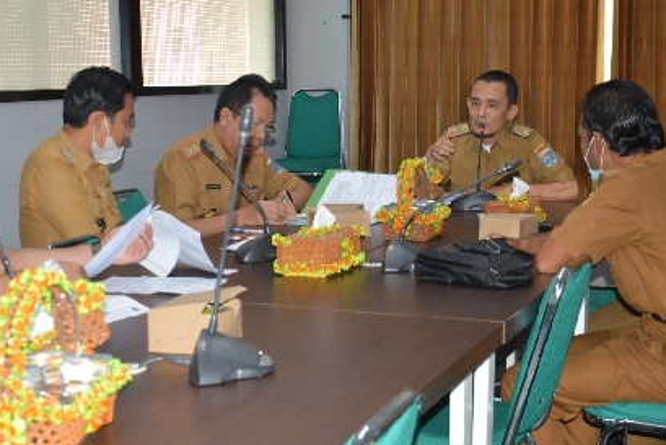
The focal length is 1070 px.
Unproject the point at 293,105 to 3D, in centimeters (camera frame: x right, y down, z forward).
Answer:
(-26, -76, 701)

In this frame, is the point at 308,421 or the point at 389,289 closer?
the point at 308,421

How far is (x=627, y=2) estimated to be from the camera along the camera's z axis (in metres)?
6.54

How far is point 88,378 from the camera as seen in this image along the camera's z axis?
5.04ft

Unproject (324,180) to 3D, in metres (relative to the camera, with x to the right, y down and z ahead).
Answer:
(-0.03, -0.16, 4.16)

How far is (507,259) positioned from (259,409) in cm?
126

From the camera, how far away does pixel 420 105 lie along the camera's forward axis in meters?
7.08

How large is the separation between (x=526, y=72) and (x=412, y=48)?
30.5 inches

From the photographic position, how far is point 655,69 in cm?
653

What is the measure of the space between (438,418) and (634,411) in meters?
0.51

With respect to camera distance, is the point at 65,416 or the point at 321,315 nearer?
the point at 65,416

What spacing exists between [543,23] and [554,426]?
427 centimetres

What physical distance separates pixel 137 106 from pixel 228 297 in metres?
3.88

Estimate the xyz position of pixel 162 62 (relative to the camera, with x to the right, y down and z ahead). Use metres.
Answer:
(-0.97, -0.90, 6.08)

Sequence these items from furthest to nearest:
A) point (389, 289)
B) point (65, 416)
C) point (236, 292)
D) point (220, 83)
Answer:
point (220, 83)
point (389, 289)
point (236, 292)
point (65, 416)

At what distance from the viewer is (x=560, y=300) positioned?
2.27 m

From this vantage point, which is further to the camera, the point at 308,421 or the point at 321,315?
the point at 321,315

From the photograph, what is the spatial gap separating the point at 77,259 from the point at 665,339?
1.57 m

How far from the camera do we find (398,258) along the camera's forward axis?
9.68 feet

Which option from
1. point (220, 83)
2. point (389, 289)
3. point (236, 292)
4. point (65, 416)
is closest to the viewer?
point (65, 416)

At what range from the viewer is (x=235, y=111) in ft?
13.7

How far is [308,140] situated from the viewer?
694 centimetres

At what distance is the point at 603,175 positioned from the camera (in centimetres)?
315
